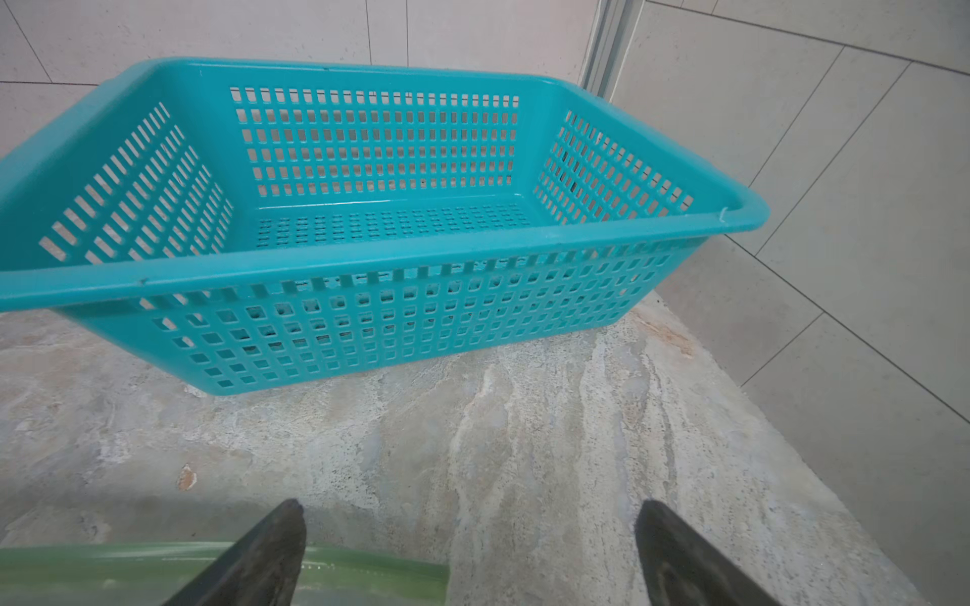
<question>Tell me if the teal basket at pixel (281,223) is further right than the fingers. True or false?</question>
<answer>False</answer>
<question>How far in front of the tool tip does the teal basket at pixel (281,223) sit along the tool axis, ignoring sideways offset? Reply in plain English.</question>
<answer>Counting only the direction the gripper points, the teal basket at pixel (281,223) is ahead of the jaw tips by 0.259 m.</answer>
